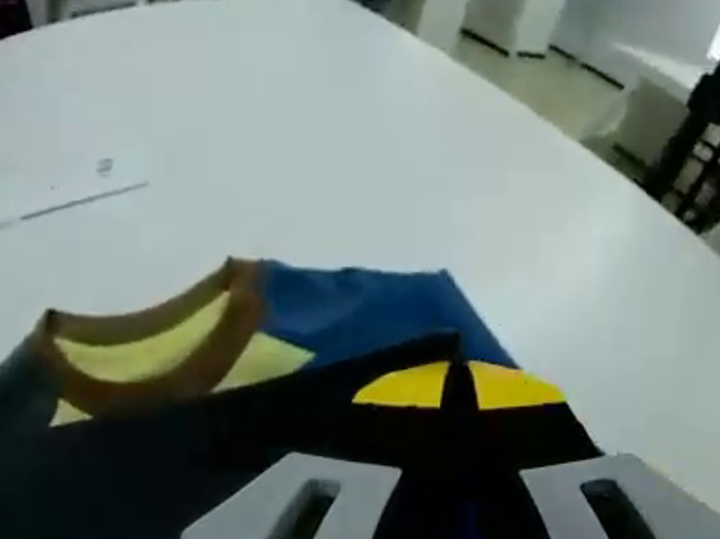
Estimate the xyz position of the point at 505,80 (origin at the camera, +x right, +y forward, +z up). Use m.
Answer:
(1.104, 2.652, 1.483)

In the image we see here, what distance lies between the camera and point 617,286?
0.245 metres

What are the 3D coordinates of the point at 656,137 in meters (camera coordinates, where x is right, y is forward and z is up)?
(1.682, 1.675, 0.721)

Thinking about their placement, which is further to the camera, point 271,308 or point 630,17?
point 630,17

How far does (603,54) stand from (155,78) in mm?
4649

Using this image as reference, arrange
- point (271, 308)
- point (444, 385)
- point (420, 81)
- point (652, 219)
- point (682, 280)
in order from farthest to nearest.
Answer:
point (420, 81) > point (652, 219) > point (682, 280) > point (271, 308) > point (444, 385)

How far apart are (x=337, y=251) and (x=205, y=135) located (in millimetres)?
167

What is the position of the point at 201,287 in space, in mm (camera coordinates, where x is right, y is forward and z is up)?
(-88, 203, -13)

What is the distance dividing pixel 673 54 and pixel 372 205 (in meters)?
4.458

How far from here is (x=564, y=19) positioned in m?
3.453

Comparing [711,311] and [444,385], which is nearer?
[444,385]

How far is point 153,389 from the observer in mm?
160

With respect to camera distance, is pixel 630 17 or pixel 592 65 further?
pixel 592 65

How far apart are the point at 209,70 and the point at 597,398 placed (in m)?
0.473

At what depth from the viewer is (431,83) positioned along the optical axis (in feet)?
1.453

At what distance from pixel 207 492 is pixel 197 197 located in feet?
0.612

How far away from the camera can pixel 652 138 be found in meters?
1.707

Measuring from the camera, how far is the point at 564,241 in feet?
0.895

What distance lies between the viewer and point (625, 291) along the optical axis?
24.2 cm

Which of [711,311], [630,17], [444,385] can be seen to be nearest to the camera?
[444,385]

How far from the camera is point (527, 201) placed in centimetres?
30.2

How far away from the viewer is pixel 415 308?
0.212 metres

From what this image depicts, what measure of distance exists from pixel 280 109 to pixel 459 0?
275.0 cm
